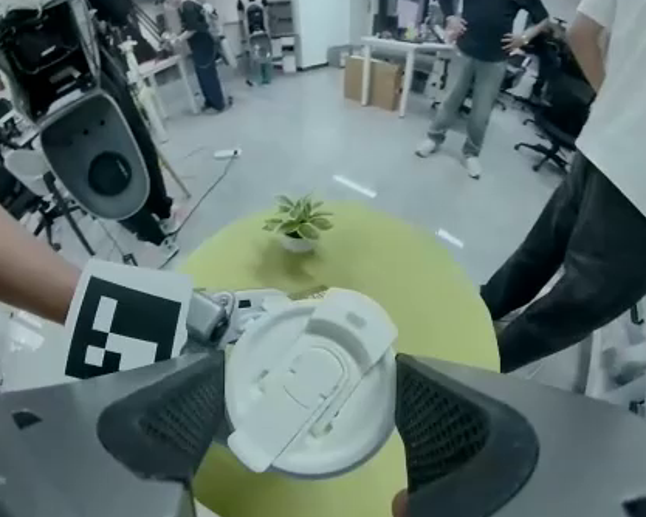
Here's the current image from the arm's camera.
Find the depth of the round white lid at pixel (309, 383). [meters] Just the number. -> 0.09
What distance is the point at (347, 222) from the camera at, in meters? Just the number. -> 0.41
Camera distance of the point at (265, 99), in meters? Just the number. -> 2.45
